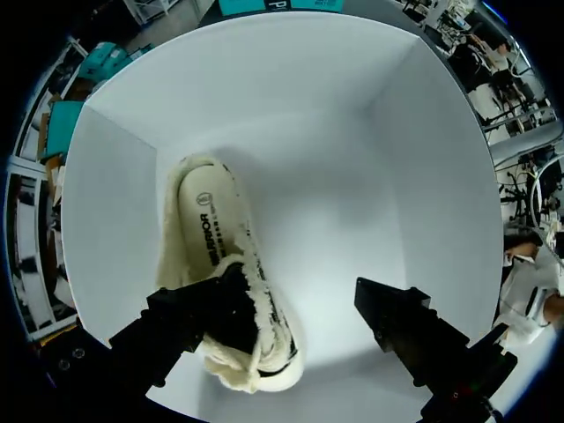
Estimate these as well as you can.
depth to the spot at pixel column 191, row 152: 0.185 meters
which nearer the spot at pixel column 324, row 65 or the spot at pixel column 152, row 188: the spot at pixel column 324, row 65
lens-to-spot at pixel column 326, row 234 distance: 0.190 meters
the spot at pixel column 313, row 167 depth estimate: 0.193 meters
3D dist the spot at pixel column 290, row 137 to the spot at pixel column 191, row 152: 0.114 meters
